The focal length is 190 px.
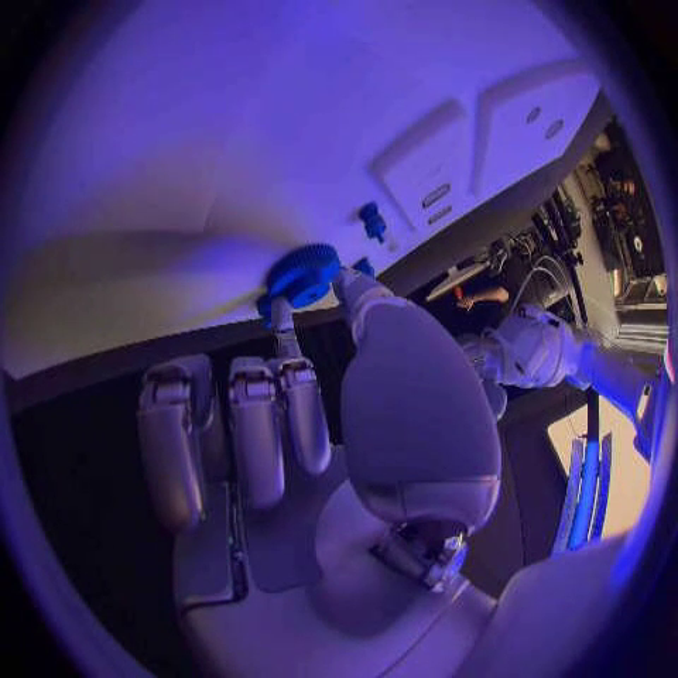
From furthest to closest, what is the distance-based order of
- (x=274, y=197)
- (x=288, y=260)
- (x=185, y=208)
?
(x=288, y=260)
(x=274, y=197)
(x=185, y=208)

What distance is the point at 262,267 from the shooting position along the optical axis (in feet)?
0.40

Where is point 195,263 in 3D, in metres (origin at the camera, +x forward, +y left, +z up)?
(0.082, 0.073, 0.032)

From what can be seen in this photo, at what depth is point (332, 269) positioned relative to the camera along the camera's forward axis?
13.2 centimetres

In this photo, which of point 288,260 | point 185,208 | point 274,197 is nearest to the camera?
point 185,208

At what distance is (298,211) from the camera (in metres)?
0.09

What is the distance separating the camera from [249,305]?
16.2 cm

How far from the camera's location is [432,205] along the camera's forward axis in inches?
4.84

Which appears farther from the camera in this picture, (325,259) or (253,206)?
(325,259)

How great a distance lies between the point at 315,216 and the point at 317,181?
24mm

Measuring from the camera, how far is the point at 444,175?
0.09 m

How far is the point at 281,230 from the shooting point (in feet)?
0.32

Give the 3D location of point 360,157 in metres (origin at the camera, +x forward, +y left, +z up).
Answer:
(0.072, -0.012, 0.067)

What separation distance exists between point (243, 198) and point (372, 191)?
72mm

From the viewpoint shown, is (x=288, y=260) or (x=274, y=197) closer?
(x=274, y=197)

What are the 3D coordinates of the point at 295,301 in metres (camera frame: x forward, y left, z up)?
(0.142, 0.029, 0.023)

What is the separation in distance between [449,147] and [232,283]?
150 mm

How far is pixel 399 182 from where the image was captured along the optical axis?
0.09 m

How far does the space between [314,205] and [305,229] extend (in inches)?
0.69

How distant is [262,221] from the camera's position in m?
0.08

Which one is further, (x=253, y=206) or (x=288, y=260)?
(x=288, y=260)

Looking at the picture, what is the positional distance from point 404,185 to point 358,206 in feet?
0.10

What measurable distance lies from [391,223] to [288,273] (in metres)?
0.09
